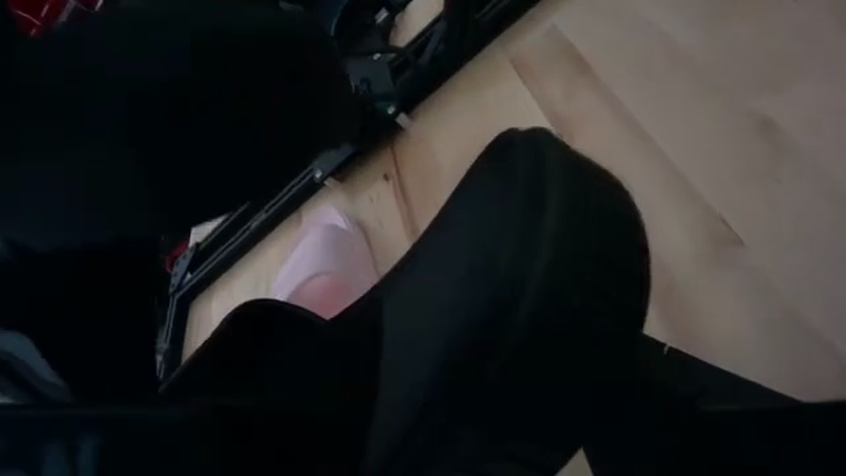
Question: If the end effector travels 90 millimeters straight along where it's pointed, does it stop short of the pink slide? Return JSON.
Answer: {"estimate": true}

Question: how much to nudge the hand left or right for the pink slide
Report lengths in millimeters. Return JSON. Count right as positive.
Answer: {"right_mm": -86}

